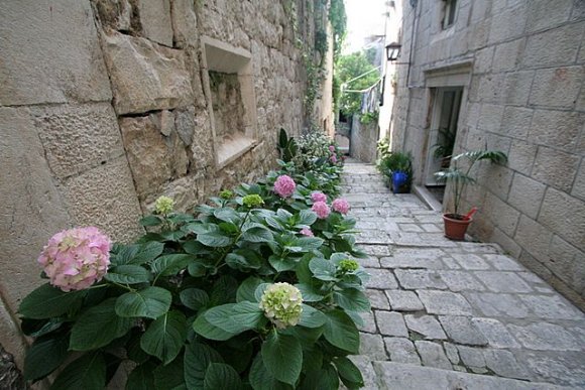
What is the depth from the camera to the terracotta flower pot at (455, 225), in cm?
269.1
